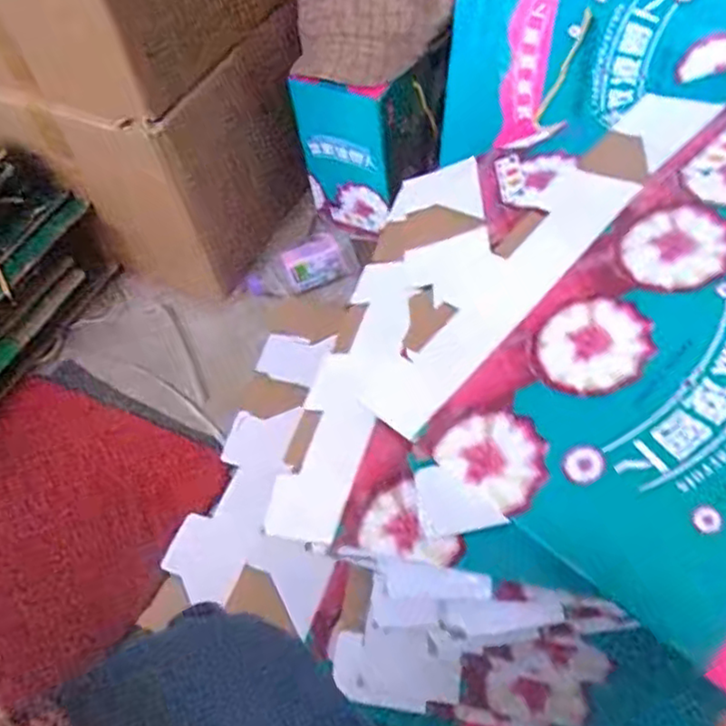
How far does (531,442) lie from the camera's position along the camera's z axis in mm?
525

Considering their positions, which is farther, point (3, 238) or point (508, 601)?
point (3, 238)

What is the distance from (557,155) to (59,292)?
726 mm

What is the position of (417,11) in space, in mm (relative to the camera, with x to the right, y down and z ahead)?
(73, -469, 878)

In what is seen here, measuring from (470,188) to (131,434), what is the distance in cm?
55.1

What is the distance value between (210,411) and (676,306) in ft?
2.009

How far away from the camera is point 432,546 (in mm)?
539

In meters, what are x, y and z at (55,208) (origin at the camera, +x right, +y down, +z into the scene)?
(-0.420, -0.213, 0.933)

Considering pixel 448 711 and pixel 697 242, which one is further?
pixel 448 711

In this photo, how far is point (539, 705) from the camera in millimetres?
618

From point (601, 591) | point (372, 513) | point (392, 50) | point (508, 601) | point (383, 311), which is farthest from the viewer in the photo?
point (392, 50)

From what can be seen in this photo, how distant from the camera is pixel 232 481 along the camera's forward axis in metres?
0.841

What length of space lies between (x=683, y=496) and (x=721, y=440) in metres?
0.050

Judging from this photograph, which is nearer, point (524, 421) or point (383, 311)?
point (524, 421)

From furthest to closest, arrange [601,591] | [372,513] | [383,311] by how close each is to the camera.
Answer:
[383,311] > [372,513] > [601,591]

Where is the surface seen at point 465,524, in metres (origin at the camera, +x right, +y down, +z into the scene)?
(0.079, 0.124, 0.527)

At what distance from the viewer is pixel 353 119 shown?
0.933 meters

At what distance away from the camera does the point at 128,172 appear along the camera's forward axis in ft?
3.329

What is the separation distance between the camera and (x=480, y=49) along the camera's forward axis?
0.890 meters

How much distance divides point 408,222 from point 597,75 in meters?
0.298

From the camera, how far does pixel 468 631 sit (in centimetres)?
55.5

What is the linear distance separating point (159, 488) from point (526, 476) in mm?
539

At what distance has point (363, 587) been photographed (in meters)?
0.701
